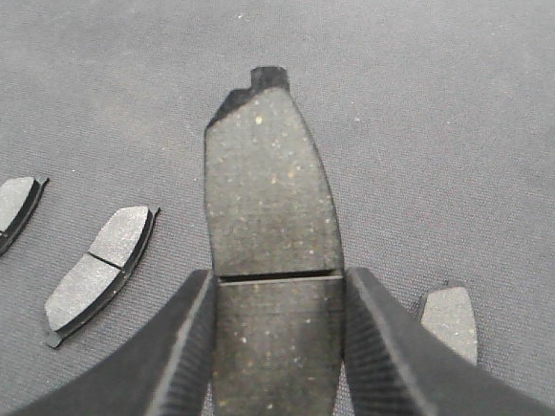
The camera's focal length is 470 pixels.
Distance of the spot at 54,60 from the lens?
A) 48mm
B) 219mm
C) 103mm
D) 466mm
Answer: D)
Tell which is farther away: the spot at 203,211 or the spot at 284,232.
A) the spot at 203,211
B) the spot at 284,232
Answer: A)
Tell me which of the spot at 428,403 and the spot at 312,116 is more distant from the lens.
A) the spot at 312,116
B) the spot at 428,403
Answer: A)
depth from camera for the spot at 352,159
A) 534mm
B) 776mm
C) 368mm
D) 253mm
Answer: C)
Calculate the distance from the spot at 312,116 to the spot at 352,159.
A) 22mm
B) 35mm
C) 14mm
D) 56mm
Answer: D)
